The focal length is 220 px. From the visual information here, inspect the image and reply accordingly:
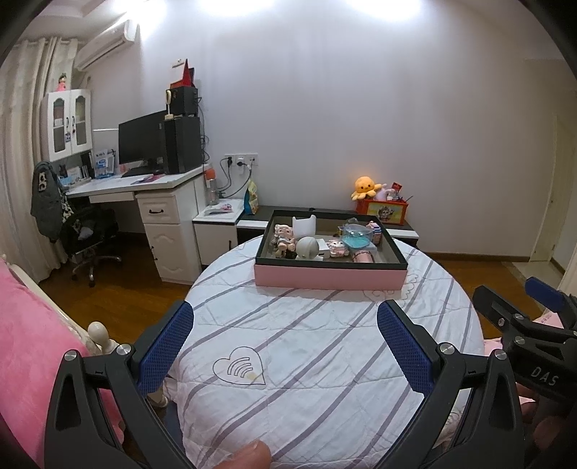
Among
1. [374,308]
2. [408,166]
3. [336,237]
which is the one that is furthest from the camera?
[408,166]

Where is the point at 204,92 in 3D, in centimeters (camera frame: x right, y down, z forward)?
(-58.6, -107.2, 132.2)

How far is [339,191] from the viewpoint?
158.2 cm

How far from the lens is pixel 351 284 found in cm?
38.7

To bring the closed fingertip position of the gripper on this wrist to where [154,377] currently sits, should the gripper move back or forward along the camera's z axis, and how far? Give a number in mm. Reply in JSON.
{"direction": "back", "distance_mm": 69}

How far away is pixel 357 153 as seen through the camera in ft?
4.72

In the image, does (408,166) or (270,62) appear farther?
(408,166)

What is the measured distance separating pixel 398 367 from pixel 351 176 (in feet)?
4.80

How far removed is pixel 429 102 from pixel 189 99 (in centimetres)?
171.6

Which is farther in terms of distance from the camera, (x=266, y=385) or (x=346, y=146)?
(x=346, y=146)

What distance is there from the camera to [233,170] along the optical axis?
1.57m

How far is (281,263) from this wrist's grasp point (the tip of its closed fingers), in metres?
0.25

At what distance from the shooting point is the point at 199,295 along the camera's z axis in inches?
14.50

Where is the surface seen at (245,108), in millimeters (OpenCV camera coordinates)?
(-270, -909, 1369)

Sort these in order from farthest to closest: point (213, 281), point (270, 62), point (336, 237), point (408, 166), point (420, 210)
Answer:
point (420, 210), point (408, 166), point (270, 62), point (336, 237), point (213, 281)

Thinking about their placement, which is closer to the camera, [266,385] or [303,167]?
[266,385]

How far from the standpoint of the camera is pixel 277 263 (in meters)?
0.38

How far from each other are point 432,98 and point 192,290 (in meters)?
1.88

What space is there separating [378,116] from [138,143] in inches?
71.19

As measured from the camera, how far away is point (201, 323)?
1.020ft

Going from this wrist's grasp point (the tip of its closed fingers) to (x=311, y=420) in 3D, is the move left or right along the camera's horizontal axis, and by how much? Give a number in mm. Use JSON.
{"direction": "right", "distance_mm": 31}

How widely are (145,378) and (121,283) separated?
183.9cm

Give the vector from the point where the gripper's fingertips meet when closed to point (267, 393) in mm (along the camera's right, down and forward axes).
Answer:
(-19, 150, 87)

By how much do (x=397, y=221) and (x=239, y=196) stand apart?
46.55 inches

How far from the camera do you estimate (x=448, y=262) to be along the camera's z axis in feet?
5.54

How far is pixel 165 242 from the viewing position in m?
1.29

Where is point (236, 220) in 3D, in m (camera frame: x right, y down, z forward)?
(-0.296, -0.104, 1.394)
